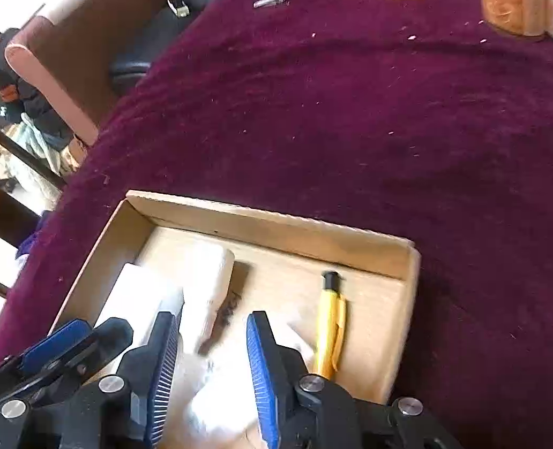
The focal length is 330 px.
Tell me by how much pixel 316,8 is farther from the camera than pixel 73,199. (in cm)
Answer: 6.0 centimeters
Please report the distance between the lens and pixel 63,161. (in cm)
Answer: 132.3 centimeters
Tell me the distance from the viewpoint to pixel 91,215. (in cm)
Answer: 27.9 centimeters
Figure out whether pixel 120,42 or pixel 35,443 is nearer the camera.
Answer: Pixel 35,443
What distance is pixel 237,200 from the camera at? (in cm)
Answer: 23.7 centimeters
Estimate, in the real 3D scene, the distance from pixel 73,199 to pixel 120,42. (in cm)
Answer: 116.6 centimeters
